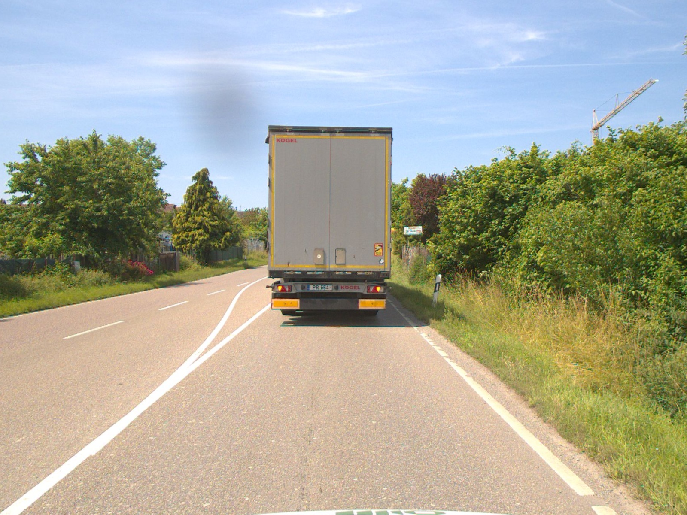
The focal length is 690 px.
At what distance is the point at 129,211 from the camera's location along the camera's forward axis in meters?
31.4

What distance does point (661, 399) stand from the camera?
7640mm

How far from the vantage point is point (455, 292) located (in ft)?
74.2

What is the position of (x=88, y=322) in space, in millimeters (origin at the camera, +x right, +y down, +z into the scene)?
(-5590, 1366, 15270)

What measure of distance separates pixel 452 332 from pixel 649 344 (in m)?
3.24

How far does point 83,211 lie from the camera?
101 feet

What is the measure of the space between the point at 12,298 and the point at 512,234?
49.2 ft

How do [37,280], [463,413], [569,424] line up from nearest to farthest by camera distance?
[569,424], [463,413], [37,280]

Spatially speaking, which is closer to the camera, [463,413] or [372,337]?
[463,413]

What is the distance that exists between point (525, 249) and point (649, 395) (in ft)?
27.3

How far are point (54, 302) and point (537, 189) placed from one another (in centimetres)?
1428

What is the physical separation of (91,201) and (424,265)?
578 inches

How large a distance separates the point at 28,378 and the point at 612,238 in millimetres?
9335

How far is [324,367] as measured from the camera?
9258 millimetres

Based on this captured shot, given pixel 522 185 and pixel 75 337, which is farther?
pixel 522 185

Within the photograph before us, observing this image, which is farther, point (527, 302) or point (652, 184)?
point (527, 302)

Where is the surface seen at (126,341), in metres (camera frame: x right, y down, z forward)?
(-3.71, 1.37, 11.95)

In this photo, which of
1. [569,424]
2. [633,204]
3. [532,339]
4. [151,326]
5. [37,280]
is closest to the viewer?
[569,424]

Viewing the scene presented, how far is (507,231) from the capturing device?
19.8m

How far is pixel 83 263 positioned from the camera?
101ft

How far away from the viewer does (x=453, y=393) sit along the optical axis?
7631 millimetres

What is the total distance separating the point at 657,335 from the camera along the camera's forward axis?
975cm

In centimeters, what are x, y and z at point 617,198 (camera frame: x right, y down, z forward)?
(519, -106, 1305)
